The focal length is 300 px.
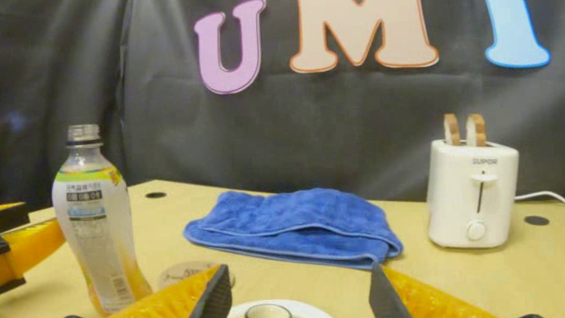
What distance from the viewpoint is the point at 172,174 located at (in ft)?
3.180

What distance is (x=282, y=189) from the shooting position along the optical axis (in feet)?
2.643

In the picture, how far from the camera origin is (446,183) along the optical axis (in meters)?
0.366

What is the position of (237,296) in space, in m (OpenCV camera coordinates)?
(-0.054, 0.176, 0.295)

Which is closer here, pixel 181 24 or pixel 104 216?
pixel 104 216

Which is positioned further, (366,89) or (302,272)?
(366,89)

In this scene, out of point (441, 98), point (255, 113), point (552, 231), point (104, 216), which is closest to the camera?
point (104, 216)

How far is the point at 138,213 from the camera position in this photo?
22.77 inches

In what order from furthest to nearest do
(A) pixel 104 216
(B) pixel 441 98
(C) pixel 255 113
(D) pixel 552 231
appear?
1. (C) pixel 255 113
2. (B) pixel 441 98
3. (D) pixel 552 231
4. (A) pixel 104 216

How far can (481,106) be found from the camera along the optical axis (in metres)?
0.550

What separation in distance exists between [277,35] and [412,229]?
642 millimetres

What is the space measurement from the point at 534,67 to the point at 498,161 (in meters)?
0.396

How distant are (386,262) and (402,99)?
453mm

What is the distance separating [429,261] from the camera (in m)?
0.347

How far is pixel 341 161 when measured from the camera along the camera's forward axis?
0.725 meters

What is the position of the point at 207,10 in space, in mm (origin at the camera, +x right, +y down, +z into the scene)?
(-258, -548, 823)

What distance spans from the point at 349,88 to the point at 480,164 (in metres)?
0.425

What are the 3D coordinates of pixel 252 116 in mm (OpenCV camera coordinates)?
(-87, -135, 812)

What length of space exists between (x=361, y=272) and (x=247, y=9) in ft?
2.669

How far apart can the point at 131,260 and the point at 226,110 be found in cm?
69.9

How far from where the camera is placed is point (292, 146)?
2.530 feet

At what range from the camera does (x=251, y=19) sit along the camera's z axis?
2.478 feet

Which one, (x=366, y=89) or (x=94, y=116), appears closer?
(x=366, y=89)
